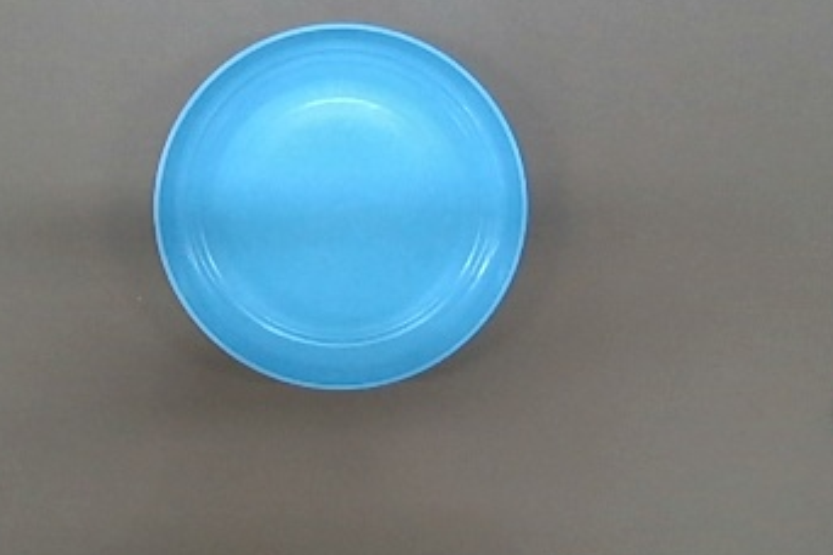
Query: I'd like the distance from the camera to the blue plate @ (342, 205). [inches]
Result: Depth: 20.5 in.
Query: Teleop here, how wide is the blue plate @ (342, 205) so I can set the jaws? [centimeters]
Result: roughly 19.8 cm
